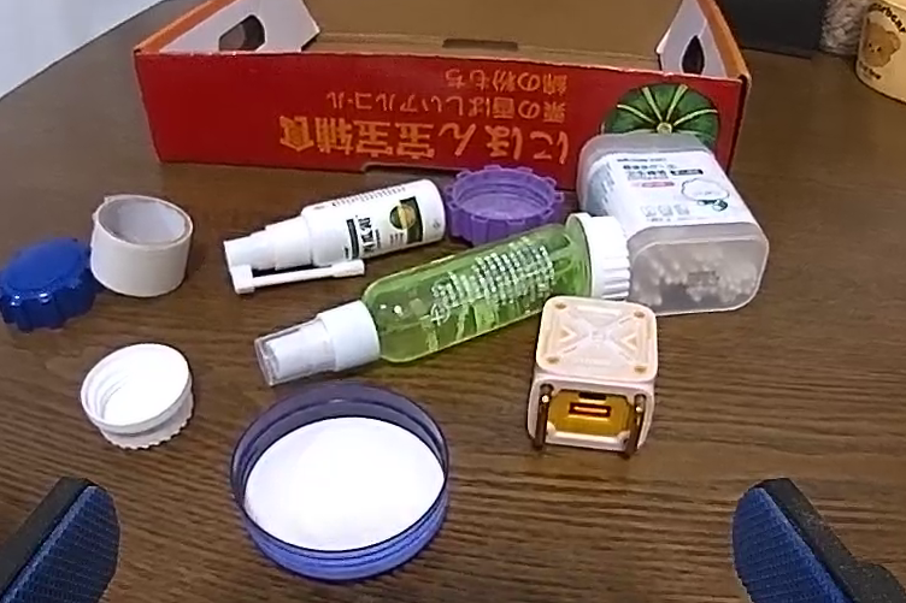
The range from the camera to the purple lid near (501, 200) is 33.3 cm.
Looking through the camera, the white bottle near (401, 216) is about 31.8 cm away.
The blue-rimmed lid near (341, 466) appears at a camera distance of 23.2 cm.
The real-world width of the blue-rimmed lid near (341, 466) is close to 6.8 cm.
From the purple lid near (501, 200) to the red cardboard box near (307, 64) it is 12.2 cm.
